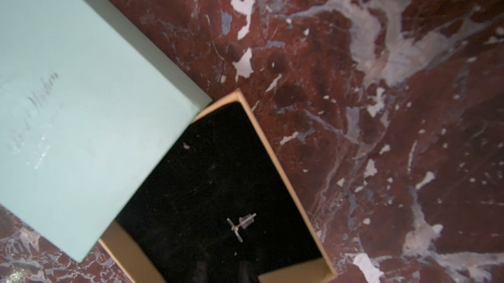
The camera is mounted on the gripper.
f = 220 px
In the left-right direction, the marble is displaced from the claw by 7.8 cm right.
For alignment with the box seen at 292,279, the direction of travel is right.
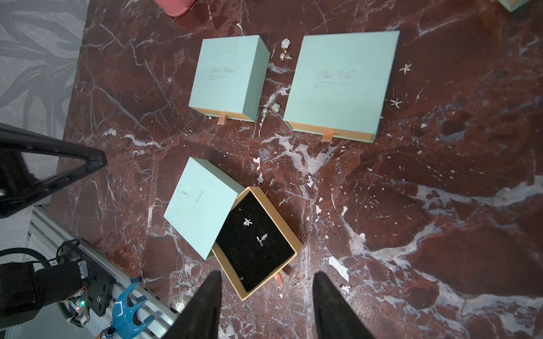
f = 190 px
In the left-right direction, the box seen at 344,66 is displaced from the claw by 7.6 cm right.
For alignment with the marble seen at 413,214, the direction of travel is right.
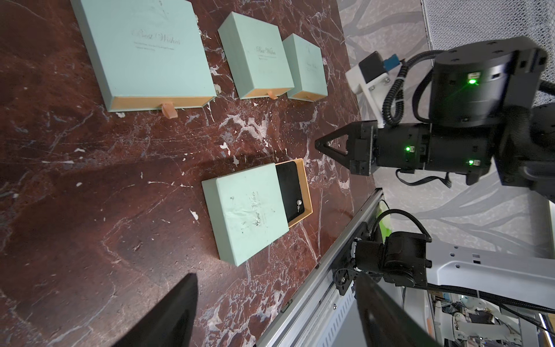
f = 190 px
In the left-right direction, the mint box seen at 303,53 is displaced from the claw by 5.0 cm right.
